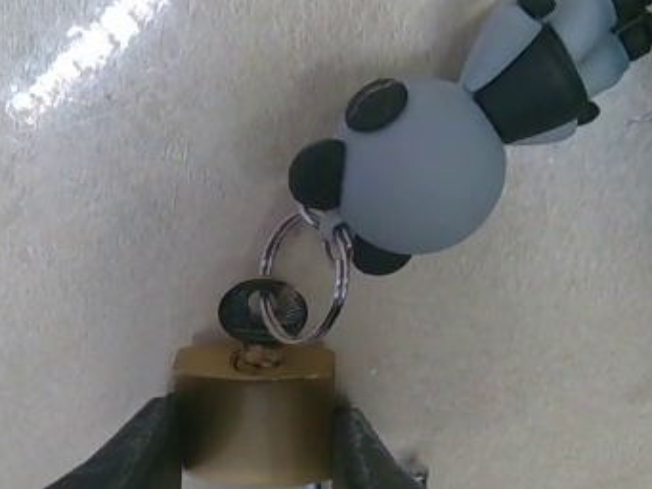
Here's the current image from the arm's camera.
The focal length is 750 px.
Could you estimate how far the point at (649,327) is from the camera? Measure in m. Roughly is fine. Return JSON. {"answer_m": 0.14}
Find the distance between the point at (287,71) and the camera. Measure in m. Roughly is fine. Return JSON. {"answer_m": 0.12}
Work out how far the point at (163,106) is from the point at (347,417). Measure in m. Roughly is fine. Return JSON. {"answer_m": 0.06}
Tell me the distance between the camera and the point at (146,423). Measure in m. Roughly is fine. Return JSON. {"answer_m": 0.12}
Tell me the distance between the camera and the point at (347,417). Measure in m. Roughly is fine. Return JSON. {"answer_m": 0.13}
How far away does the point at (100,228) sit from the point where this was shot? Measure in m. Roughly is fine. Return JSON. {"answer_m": 0.14}
